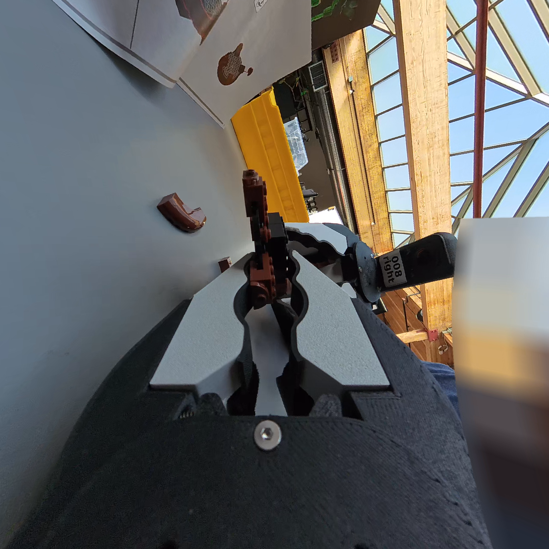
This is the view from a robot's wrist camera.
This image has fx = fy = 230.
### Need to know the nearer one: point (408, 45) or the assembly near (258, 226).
The assembly near (258, 226).

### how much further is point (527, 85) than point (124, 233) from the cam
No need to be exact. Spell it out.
Four hundred forty-seven centimetres.

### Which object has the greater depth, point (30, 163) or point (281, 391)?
Point (281, 391).

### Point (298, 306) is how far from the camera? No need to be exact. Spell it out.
Ten centimetres.

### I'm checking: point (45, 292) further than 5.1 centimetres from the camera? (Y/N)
Y.

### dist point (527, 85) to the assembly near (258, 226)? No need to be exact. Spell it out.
Seven hundred seventy-one centimetres.

